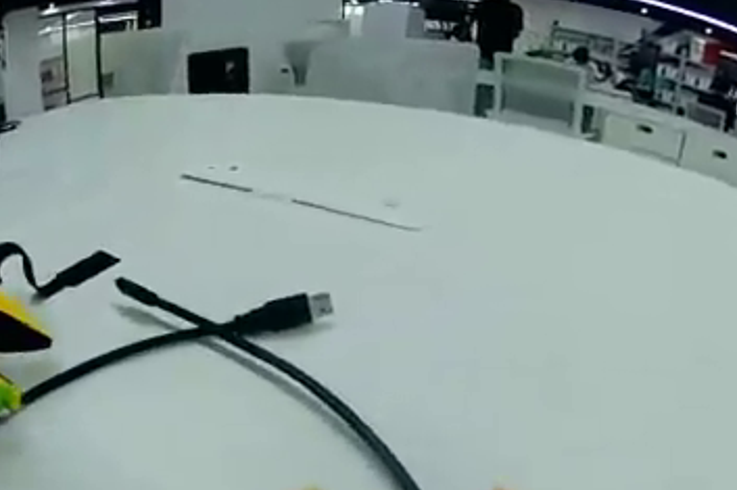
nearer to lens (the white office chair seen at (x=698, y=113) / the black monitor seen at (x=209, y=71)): black monitor
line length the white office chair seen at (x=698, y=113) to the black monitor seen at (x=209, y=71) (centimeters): 429.6
